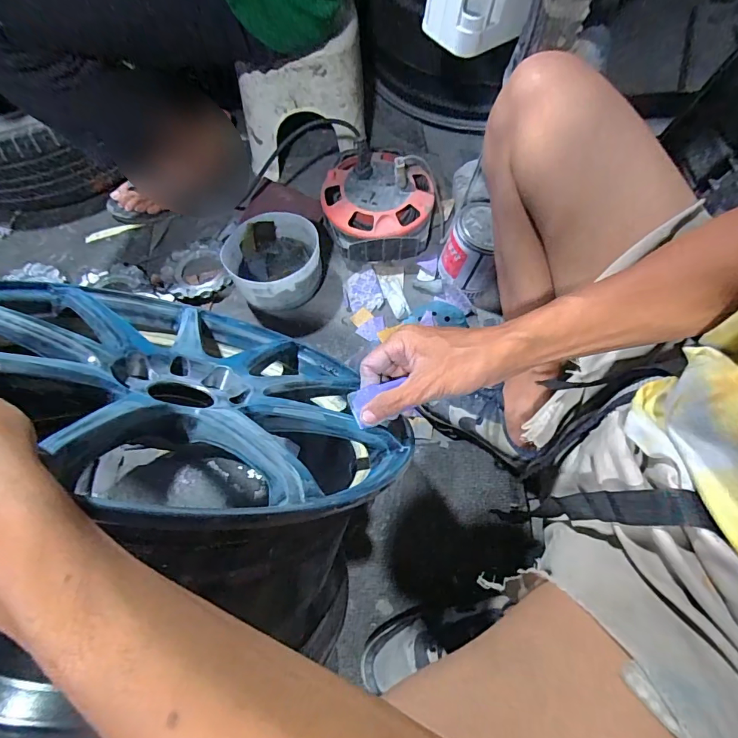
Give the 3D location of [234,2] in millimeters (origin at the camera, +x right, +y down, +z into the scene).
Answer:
(-177, -483, 557)

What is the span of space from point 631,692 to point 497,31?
69.1cm

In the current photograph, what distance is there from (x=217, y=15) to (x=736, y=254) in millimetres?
670

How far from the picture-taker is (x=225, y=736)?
0.122m

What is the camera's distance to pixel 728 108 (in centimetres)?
56.9

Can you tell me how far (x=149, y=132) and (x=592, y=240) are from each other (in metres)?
0.676

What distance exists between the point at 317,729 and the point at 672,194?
0.466m

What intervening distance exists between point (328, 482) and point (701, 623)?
1.065 feet

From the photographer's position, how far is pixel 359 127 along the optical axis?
0.800 m

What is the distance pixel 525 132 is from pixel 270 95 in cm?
51.4

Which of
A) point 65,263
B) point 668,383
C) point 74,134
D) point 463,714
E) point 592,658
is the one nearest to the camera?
point 463,714

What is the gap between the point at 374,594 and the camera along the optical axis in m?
0.572

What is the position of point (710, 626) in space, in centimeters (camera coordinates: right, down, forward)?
(20.7, 15.6, 25.6)

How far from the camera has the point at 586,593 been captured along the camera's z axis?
30.0 cm

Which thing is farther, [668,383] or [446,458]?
[446,458]

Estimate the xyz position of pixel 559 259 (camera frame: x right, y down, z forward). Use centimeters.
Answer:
(19.2, -11.0, 42.5)

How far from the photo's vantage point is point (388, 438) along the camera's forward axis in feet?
1.226

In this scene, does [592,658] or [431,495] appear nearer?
[592,658]

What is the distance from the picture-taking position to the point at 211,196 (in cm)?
81.1

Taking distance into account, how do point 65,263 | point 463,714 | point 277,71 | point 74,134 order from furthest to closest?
1. point 65,263
2. point 277,71
3. point 74,134
4. point 463,714

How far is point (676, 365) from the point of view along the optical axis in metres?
0.336

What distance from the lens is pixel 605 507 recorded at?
322 millimetres
